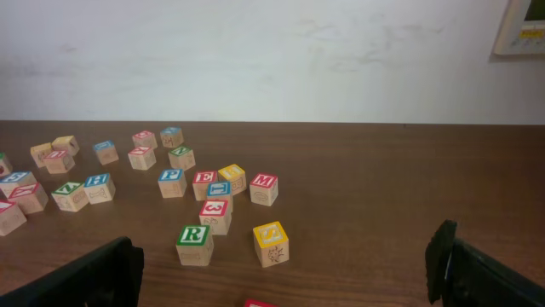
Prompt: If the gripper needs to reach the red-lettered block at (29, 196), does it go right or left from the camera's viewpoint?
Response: left

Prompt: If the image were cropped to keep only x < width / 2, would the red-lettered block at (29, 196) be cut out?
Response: no

